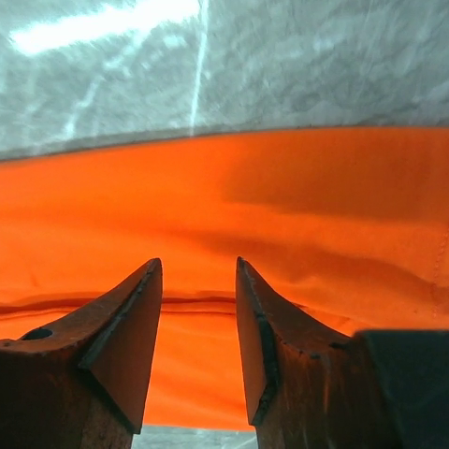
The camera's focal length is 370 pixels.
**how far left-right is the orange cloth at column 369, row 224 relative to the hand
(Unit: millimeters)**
Around 78 millimeters right.

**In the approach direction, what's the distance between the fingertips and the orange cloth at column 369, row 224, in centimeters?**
About 2.6 centimeters along the axis.

